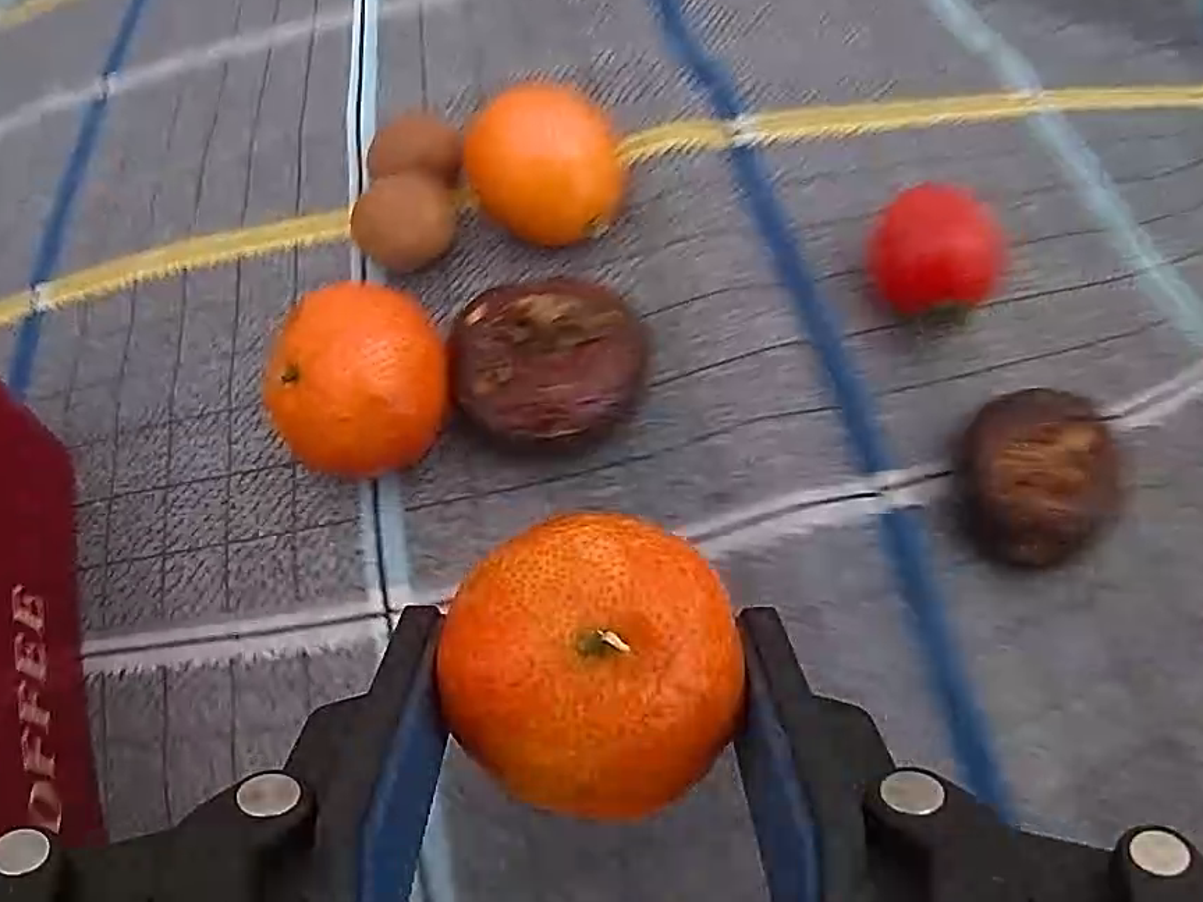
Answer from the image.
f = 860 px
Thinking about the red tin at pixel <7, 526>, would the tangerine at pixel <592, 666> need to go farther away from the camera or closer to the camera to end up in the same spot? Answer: Farther.
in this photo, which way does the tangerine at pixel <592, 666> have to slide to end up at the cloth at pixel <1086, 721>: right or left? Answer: Right.
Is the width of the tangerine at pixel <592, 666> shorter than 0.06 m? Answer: Yep.
